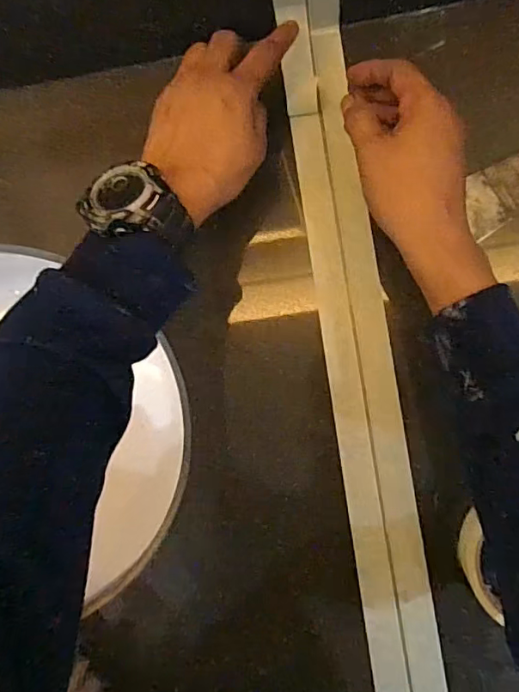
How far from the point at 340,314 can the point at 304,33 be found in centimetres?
22.8

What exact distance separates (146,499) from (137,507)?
0.012 m

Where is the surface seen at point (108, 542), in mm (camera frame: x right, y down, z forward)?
(-158, 200, 601)

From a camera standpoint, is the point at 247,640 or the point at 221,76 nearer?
the point at 221,76

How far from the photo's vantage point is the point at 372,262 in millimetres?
414

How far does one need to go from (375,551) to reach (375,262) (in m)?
0.221

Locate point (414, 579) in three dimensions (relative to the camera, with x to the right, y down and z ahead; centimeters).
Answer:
(11.7, 16.9, 42.1)

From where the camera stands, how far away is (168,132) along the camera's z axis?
1.118ft

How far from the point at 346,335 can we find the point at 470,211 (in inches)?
5.47

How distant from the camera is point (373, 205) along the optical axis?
1.086 ft

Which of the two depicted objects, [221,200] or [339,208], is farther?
[339,208]

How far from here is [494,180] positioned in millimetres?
395

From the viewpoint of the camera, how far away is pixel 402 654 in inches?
16.71

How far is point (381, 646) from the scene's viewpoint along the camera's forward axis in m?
0.426

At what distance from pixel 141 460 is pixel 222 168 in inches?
15.16

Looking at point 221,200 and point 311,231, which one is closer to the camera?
point 221,200

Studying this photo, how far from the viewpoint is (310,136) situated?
0.412 meters

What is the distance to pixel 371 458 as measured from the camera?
16.56 inches

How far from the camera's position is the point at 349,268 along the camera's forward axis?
41.7cm

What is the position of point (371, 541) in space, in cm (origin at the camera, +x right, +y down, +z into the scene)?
(8.7, 14.4, 42.5)

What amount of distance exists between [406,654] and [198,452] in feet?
0.698
